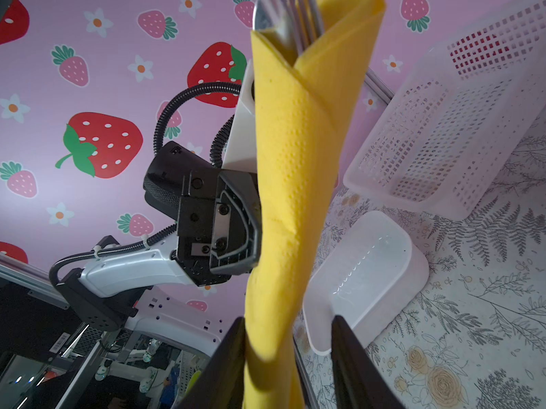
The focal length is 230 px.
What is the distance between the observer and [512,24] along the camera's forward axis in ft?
1.106

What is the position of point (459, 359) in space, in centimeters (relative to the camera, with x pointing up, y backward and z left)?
(-17.2, -26.1, -22.2)

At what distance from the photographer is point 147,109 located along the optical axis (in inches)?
26.22

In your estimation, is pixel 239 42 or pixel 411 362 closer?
pixel 411 362

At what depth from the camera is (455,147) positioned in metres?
0.407

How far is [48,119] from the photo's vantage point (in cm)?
62.9

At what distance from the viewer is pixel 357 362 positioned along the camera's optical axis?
0.068 metres

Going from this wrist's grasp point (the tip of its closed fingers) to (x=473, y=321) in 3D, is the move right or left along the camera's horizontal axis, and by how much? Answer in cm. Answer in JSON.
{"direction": "right", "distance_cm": 23.9}

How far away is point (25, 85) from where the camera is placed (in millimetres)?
609

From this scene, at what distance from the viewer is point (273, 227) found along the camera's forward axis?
0.218 feet

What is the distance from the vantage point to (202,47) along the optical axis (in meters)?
0.665

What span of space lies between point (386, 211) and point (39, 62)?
0.905 m

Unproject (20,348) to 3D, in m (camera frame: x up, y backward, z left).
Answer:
(-0.377, -0.705, 0.703)

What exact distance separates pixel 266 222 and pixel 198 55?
2.468 feet

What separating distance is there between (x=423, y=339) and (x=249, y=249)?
329 mm

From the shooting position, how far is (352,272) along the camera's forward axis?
1.597 feet

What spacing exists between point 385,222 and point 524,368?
23.0cm

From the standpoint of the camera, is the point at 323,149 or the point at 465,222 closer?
the point at 323,149

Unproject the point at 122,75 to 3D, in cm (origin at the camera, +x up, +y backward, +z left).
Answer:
(32.6, -64.2, 40.2)

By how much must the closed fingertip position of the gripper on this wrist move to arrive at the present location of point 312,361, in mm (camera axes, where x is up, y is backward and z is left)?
(-249, -372, -75)

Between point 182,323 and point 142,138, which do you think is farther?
point 142,138

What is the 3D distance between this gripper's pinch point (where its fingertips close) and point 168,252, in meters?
0.241

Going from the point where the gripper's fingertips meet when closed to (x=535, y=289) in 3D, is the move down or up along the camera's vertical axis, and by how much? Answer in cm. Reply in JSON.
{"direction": "down", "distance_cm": 3.8}

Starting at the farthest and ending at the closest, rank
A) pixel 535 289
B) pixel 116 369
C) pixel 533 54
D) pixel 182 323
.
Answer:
pixel 116 369, pixel 182 323, pixel 533 54, pixel 535 289

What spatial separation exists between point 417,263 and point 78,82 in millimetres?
862

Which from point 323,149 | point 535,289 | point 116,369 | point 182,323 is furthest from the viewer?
point 116,369

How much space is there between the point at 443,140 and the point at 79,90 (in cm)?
88.5
